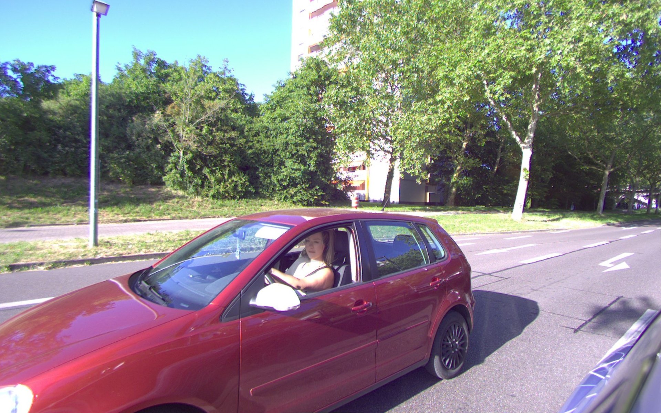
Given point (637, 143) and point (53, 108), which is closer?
point (53, 108)

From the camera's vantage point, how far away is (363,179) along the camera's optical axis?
48.7 meters

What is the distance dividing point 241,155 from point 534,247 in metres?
16.6

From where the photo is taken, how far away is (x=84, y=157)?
18421 millimetres

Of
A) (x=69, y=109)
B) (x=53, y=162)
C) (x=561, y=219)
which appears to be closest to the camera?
(x=53, y=162)

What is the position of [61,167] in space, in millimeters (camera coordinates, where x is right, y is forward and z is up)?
(-13461, 17394, 1735)

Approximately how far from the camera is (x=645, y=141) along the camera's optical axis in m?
35.0

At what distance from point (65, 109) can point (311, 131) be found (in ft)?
49.2

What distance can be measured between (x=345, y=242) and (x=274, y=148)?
18983 mm

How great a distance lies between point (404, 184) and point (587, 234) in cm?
2905

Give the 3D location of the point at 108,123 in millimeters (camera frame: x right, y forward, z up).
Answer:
(-12582, 19752, 4383)

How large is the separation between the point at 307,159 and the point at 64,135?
13.6 m

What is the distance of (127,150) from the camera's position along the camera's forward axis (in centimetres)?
1846

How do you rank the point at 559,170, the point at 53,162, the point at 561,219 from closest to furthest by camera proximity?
1. the point at 53,162
2. the point at 561,219
3. the point at 559,170

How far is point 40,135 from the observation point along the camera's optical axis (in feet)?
55.8

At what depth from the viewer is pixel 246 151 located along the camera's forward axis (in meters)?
21.9

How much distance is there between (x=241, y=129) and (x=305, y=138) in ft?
14.0

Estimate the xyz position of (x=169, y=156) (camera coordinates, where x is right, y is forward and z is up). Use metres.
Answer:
(-8.75, 19.14, 2.51)

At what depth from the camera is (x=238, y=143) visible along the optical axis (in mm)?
21060

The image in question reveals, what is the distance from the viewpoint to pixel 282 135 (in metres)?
22.9

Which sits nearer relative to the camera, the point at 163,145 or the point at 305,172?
the point at 163,145

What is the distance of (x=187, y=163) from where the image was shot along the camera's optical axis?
63.5 ft

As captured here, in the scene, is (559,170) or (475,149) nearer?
(475,149)
